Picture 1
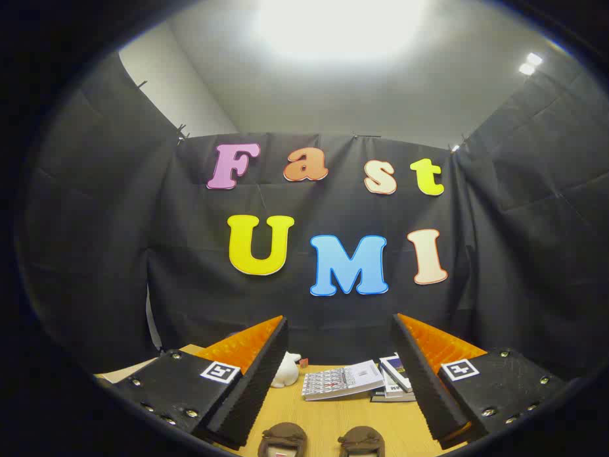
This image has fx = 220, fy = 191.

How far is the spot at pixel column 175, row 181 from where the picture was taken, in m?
1.15 m.
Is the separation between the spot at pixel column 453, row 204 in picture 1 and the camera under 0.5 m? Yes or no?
No.
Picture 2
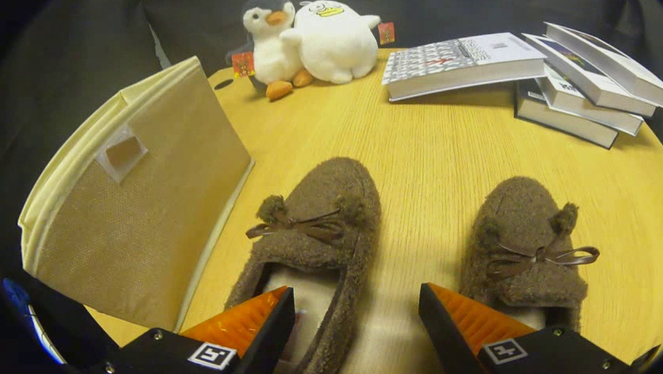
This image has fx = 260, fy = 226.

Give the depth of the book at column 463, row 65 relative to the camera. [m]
0.29 m.
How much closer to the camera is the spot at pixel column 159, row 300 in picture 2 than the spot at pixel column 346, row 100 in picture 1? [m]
1.87 m.
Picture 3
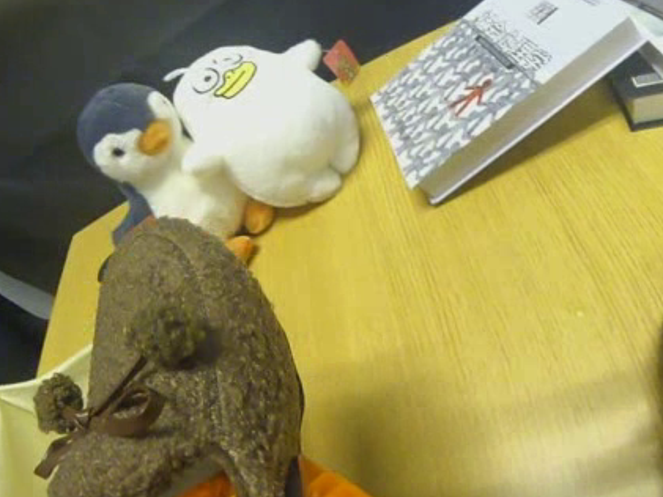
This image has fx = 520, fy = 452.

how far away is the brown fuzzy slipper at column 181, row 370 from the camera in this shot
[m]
0.13 m.
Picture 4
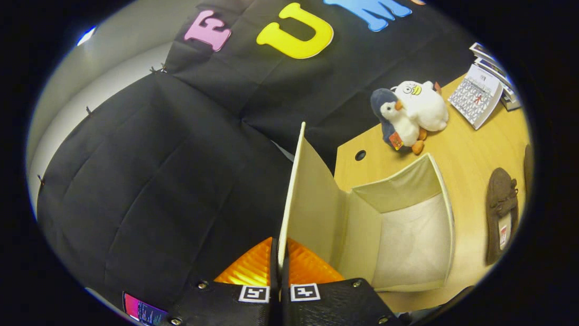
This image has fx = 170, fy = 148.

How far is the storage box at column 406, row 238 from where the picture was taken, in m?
0.30 m.
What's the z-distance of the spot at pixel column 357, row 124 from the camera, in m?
0.84 m.
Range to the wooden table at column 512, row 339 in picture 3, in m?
0.35 m.
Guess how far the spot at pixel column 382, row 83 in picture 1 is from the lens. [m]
1.71 m.
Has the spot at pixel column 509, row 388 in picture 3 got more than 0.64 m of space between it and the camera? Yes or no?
No.
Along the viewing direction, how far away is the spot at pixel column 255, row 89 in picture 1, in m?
2.04 m.
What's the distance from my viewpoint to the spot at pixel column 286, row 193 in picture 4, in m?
1.00 m.
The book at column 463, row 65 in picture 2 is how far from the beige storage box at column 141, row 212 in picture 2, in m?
0.42 m.
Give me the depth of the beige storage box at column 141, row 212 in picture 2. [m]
0.18 m.
